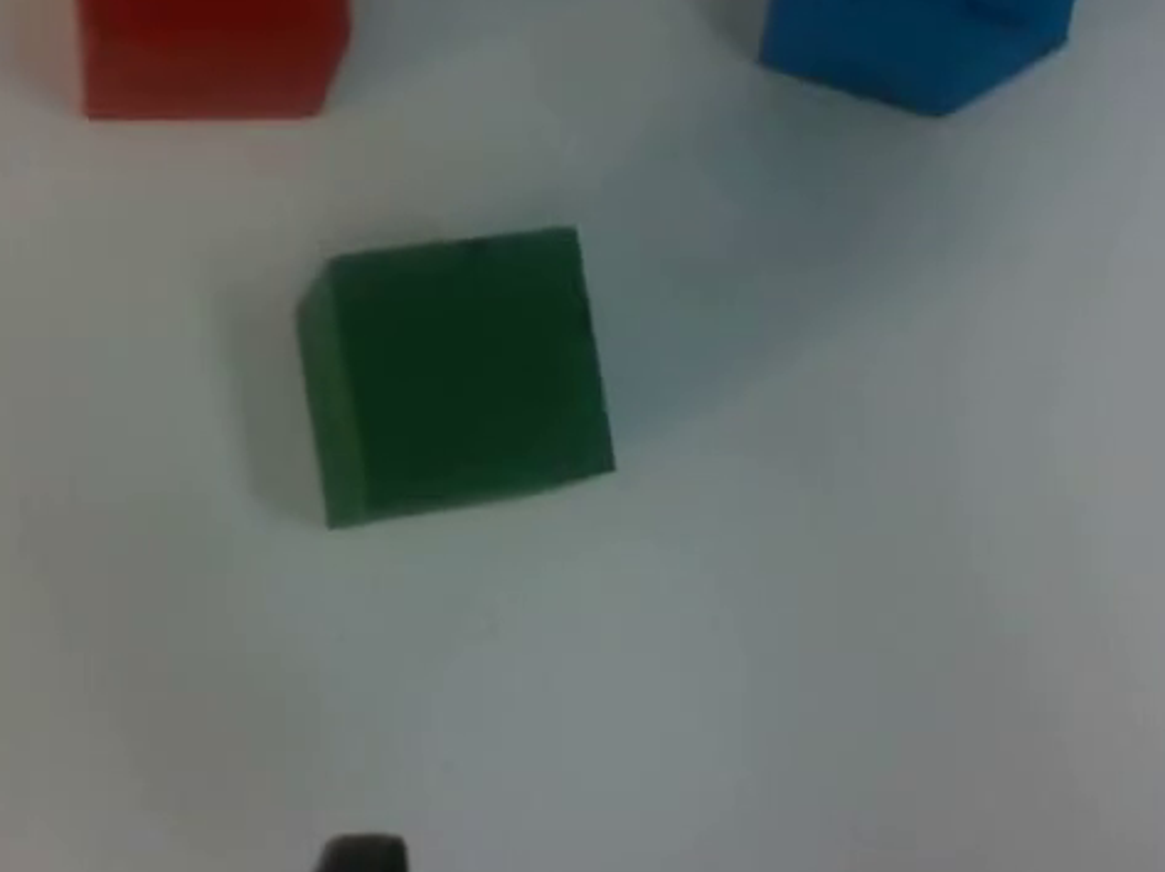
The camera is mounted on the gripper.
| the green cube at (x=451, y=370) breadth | 2.4 inches |
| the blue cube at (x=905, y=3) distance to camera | 12.4 inches |
